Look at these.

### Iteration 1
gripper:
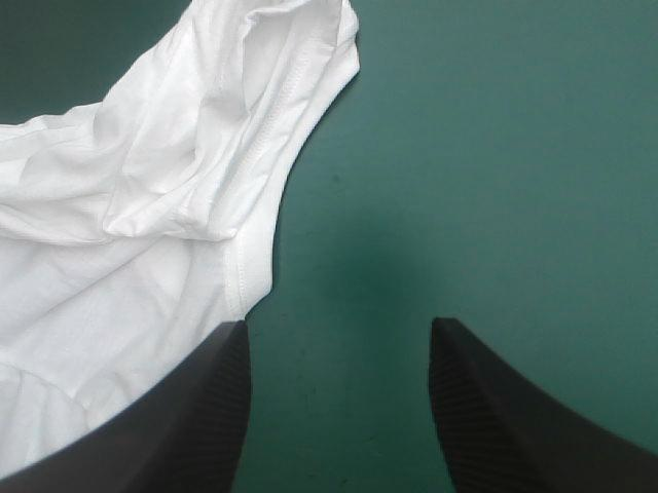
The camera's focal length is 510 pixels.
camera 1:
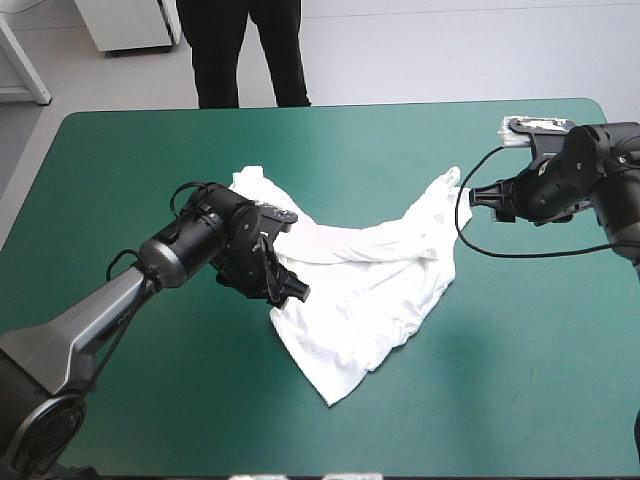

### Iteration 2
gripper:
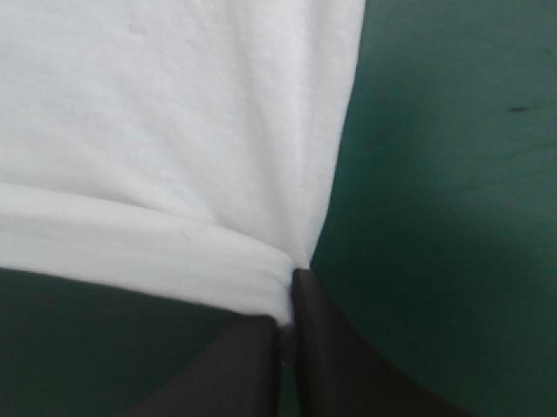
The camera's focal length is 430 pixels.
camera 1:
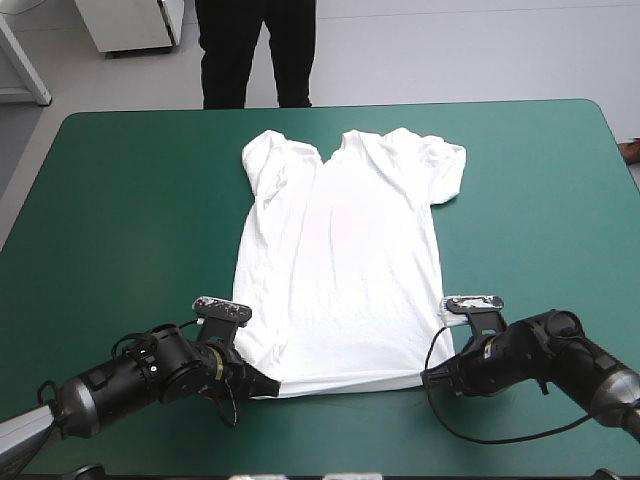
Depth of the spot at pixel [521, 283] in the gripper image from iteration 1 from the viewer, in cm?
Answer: Maybe 29.8 centimeters.
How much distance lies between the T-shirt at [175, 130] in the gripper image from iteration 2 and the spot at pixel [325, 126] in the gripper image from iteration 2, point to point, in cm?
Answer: Best guess: 4.5 centimeters.
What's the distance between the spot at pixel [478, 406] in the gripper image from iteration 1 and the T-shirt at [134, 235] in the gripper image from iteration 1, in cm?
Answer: About 25.5 centimeters apart.
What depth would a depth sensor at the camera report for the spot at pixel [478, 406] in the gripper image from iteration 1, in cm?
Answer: It's 8.6 centimeters away.
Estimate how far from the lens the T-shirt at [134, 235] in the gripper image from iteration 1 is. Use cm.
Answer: Approximately 29.9 centimeters.
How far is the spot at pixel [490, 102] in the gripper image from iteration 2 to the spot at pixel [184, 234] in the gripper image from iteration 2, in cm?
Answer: Straight line: 9.4 centimeters.
